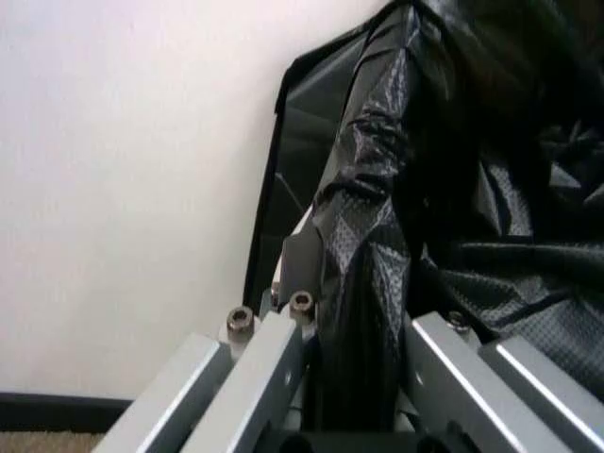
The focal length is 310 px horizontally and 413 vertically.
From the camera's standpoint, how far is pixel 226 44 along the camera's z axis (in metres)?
0.354

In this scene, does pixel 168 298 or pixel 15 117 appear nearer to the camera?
pixel 15 117

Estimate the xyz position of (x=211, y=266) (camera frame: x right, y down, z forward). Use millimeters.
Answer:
(-123, 40, 432)

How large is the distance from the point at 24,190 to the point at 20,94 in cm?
8.0

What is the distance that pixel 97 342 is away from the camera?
0.426 metres

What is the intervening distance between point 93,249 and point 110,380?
0.528 ft

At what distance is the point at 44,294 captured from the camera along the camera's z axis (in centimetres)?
38.9

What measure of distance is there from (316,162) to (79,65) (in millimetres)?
272

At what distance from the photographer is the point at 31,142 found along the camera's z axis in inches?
13.29

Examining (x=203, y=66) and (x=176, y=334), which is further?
(x=176, y=334)

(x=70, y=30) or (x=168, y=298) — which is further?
(x=168, y=298)

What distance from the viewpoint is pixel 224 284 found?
44.4cm

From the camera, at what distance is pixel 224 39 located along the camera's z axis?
35.2 centimetres

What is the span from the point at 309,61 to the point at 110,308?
1.167 feet

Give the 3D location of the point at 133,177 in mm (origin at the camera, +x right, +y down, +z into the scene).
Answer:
(-202, -46, 373)

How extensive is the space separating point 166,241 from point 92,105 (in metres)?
0.144

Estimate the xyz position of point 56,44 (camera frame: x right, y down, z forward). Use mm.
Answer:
(-253, -143, 317)

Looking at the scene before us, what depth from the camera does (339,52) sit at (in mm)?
363

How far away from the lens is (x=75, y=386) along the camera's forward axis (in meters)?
0.438

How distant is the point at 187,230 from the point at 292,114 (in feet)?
0.593

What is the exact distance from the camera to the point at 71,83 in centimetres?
33.0
